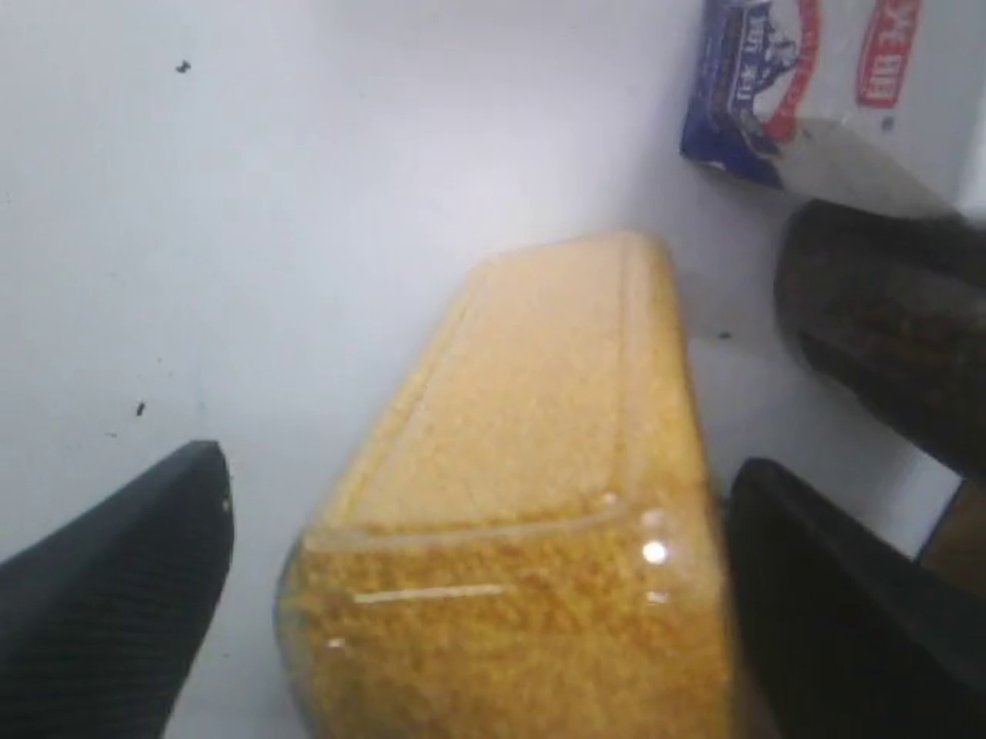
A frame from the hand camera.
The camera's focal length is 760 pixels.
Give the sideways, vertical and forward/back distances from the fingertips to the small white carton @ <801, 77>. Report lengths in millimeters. Right by 60 millimeters, up by 67 millimeters, forward by 51 millimeters.
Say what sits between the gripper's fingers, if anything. A yellow-orange, speckled container with a flat top sits between the fingers.
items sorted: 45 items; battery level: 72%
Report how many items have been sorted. 45 items
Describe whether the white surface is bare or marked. marked with small dark specks
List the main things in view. yellow-orange container, white carton with blue and red print, dark cylindrical object, white surface, dark gripper fingers
